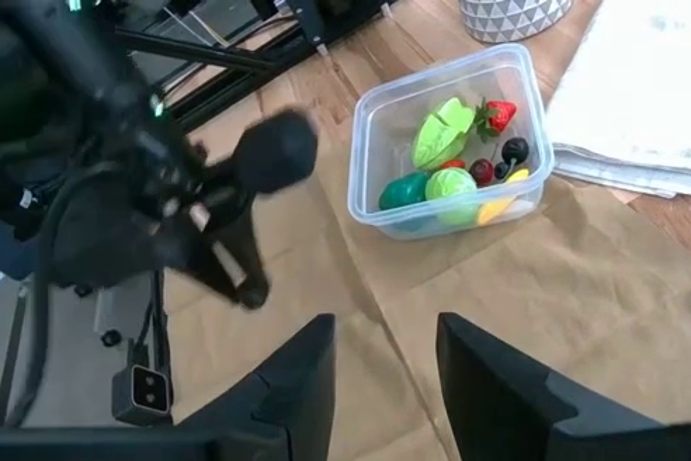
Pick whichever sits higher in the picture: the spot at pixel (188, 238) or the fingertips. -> The spot at pixel (188, 238)
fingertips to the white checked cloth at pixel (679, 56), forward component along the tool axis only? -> Approximately 0.335 m
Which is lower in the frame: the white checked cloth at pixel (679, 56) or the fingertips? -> The fingertips
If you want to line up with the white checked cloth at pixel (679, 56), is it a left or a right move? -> Right
